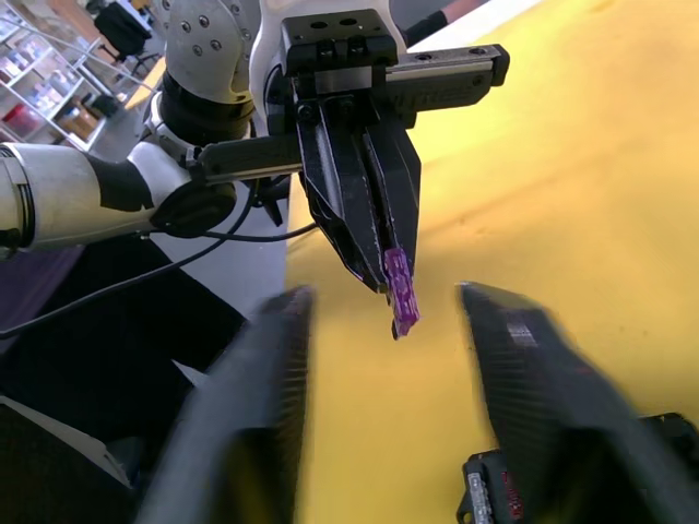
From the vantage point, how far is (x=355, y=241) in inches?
4.08

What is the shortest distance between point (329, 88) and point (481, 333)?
9.4 cm

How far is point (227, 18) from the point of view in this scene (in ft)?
0.68

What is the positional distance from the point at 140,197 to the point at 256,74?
0.541 ft

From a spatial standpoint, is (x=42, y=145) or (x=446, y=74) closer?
(x=446, y=74)

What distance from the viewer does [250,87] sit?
0.17 metres

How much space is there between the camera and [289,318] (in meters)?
0.08

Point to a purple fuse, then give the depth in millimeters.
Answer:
(402, 293), 97 millimeters

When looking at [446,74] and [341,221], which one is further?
[446,74]

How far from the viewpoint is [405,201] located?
11.2 centimetres

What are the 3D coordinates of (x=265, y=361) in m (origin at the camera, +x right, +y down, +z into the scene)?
(-0.013, 0.016, 0.067)

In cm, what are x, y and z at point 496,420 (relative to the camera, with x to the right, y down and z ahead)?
(2.7, 3.0, 7.8)

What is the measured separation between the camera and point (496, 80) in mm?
162

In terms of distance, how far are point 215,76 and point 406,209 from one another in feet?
0.59

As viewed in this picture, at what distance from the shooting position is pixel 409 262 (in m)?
0.10

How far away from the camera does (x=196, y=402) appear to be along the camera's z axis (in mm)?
64

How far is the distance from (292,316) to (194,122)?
0.760 ft

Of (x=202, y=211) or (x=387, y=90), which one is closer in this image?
(x=387, y=90)
